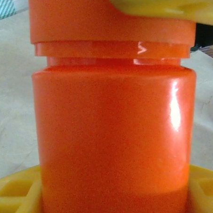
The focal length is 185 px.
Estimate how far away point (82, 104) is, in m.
0.05
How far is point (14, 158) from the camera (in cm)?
28.1
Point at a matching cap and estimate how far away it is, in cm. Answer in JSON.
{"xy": [107, 21], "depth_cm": 4.7}
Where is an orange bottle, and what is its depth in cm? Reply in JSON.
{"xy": [112, 138], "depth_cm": 5.0}
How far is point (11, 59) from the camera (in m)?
0.39
